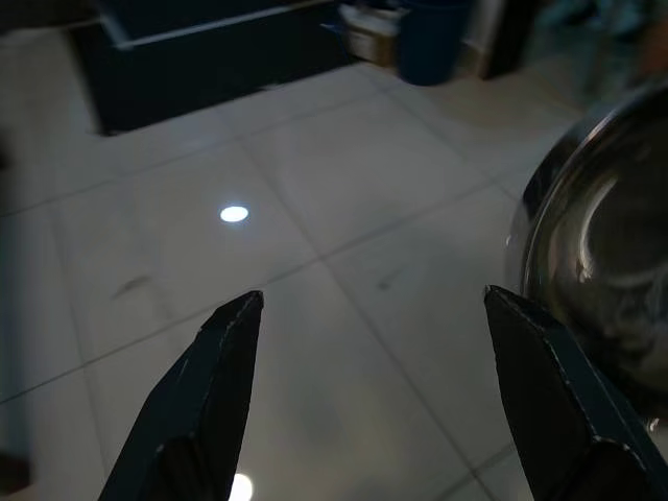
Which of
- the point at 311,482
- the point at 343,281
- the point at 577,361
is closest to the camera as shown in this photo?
the point at 577,361

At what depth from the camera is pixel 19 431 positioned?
83.7cm

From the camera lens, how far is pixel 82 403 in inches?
33.81

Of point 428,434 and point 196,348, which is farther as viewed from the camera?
point 428,434

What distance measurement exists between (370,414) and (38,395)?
68.1 centimetres

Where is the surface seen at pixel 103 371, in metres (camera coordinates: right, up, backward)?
(-0.491, -0.257, -0.889)

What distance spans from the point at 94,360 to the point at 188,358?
3.229 feet

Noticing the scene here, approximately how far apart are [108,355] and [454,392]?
734 millimetres

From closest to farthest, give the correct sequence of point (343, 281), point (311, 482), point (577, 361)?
point (577, 361) → point (311, 482) → point (343, 281)

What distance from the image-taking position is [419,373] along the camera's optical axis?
882 mm

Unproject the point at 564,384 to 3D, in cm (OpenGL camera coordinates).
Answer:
(3.9, -2.4, -7.3)

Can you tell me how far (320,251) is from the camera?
107.5 cm

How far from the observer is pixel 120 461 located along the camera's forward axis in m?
0.062

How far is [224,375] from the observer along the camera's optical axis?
79 mm

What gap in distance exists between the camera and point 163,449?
6.3 centimetres

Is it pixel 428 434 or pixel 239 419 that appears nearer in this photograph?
pixel 239 419

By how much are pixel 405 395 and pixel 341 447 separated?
0.529 feet

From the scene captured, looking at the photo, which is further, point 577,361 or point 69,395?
point 69,395

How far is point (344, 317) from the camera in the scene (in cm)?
95.7

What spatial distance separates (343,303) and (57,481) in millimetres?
651

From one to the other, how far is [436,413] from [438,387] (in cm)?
5.1

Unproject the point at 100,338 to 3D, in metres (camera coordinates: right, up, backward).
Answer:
(-0.520, -0.198, -0.931)

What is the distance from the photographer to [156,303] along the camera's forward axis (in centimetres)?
98.4
